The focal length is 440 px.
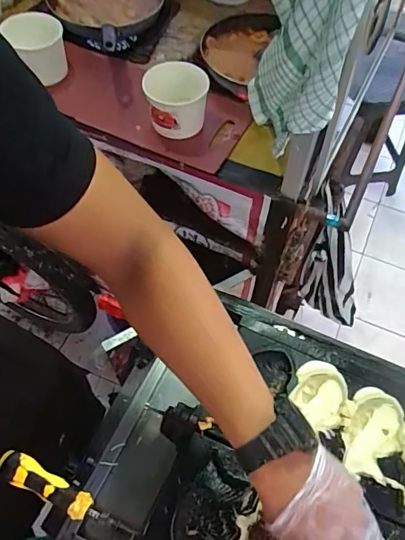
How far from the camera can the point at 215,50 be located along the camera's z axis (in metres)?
0.898

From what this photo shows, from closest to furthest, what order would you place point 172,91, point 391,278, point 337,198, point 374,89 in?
1. point 172,91
2. point 337,198
3. point 374,89
4. point 391,278

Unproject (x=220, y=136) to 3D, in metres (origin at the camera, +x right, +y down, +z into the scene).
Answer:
(0.032, -0.236, 0.820)

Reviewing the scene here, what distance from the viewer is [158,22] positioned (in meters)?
0.918

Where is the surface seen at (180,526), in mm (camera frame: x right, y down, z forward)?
(-26, 294, 486)

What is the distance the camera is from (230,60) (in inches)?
35.33

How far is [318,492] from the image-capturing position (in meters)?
0.372

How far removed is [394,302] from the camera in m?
1.733

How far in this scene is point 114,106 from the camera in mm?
848

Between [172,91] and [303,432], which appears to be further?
[172,91]

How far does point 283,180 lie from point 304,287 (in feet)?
2.158

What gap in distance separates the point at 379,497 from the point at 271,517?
203 millimetres

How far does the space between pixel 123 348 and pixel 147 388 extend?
0.801ft

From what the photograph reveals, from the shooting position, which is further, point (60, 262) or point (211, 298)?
point (60, 262)

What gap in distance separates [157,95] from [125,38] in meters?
0.307

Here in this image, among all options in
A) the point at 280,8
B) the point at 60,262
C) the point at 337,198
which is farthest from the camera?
the point at 60,262

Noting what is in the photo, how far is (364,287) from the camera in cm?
176.6

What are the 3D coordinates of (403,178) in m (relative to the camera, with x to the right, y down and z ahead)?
(0.912, -0.410, 2.018)

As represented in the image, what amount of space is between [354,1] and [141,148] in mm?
443

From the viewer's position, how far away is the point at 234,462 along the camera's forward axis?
0.519 meters

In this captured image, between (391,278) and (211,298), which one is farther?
(391,278)

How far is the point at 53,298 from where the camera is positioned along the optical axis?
4.652ft

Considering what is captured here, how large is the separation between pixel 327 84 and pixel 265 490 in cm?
40.8
